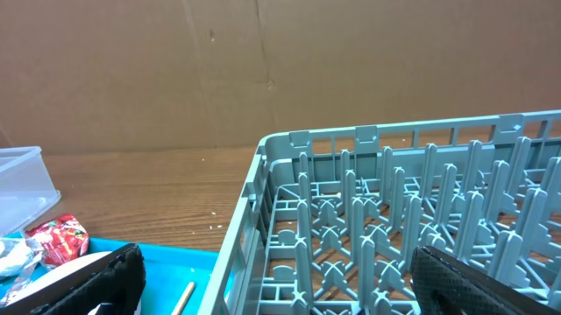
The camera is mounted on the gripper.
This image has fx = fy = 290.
1. Before approaching the teal tray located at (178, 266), how far must I move horizontally and vertically to be lined up, in centimeters? Reply in plain English.
Relative to where the gripper currently aims, the teal tray lies 12.1 cm to the left and 19.2 cm down.
2. which way to nudge the arm for the dish rack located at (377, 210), left or right
Reply in plain English.
Horizontally, the dish rack is offset from the gripper to the right.
3. How distant is the red wrapper from the gripper fingertips, in centimeters? Reply in plain English.
The distance from the fingertips to the red wrapper is 41.2 cm.
